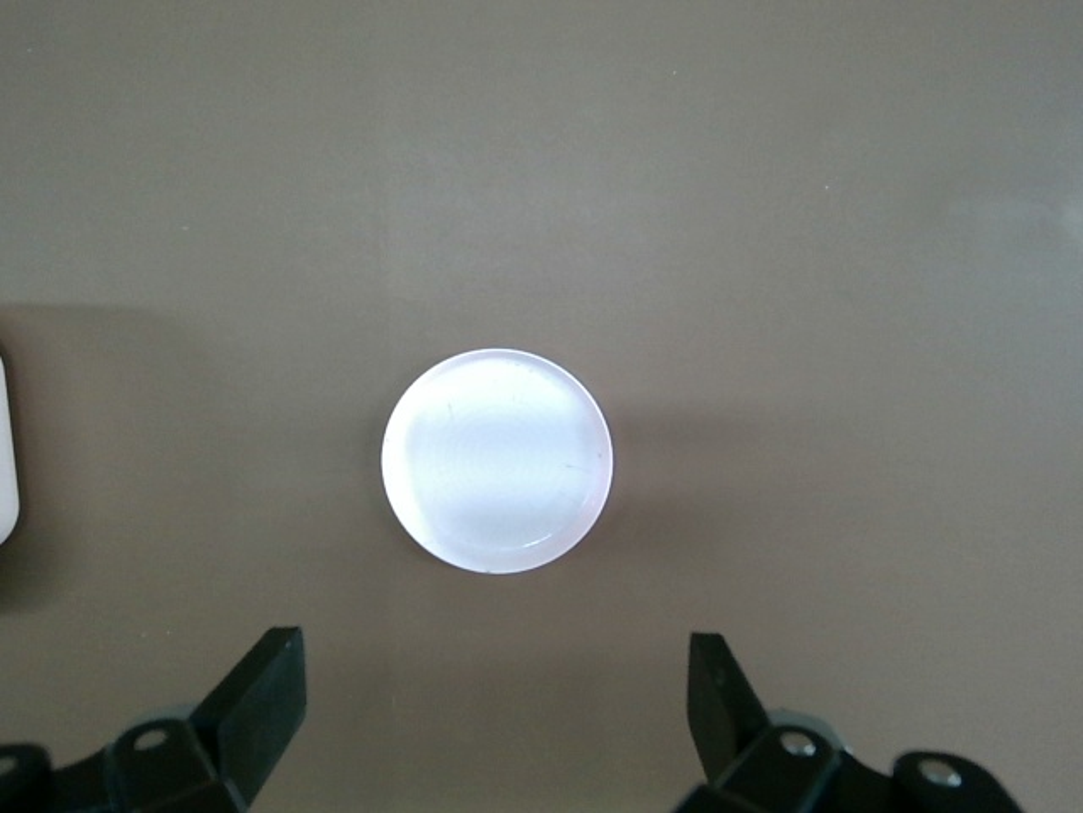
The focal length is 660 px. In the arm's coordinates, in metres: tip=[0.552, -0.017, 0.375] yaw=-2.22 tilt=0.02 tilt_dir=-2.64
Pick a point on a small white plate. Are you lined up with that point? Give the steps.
Small white plate: pixel (498, 447)
Where the gripper would land: (520, 426)
Gap right in the picture ≈ -0.019 m
Gap up in the picture ≈ -0.018 m
Picture right, in the arm's axes = (cos(yaw), sin(yaw)) = (cos(-2.22), sin(-2.22)) = (-0.605, -0.797)
Picture up, in the arm's axes = (-sin(yaw), cos(yaw)) = (0.797, -0.605)
Move = gap right · picture right + gap up · picture up = -0.019 · (-0.605, -0.797) + (-0.018) · (0.797, -0.605) = (-0.003, 0.026) m
New position = tip + move = (0.552, -0.017) + (-0.003, 0.026) = (0.549, 0.009) m
Distance to move = √((-0.003)² + 0.026²) = 0.026 m
Lined up (within 0.02 m)? 0.026 ≥ 0.02, so no
